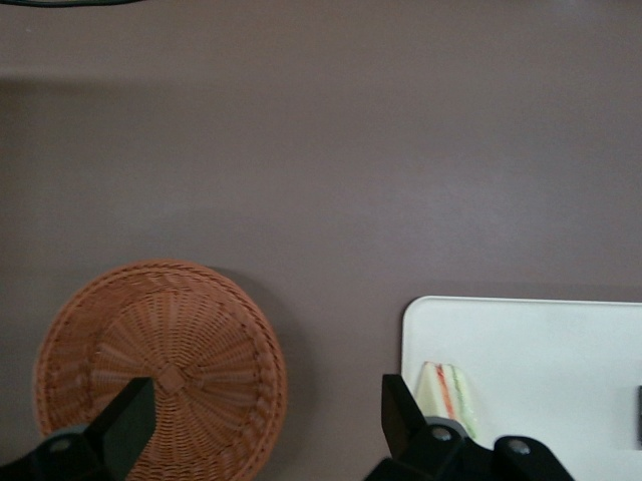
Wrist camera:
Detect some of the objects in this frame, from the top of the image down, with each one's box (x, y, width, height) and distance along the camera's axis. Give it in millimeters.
- brown wicker basket: [35, 260, 252, 221], 481 mm
- white tray: [401, 297, 241, 184], 478 mm

